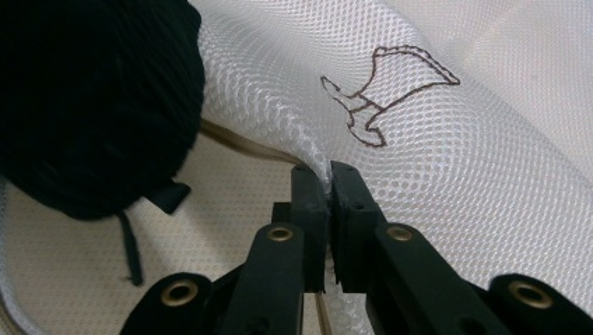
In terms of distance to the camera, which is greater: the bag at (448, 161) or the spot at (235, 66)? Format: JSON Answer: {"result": "bag at (448, 161)"}
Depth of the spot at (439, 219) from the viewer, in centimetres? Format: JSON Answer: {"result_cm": 16.4}
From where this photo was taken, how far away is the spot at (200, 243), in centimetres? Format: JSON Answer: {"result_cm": 16.6}
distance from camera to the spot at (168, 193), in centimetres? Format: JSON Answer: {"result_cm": 16.1}
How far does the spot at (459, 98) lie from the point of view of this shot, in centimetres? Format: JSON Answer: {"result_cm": 19.8}
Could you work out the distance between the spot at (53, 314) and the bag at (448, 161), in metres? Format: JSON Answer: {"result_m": 0.211}
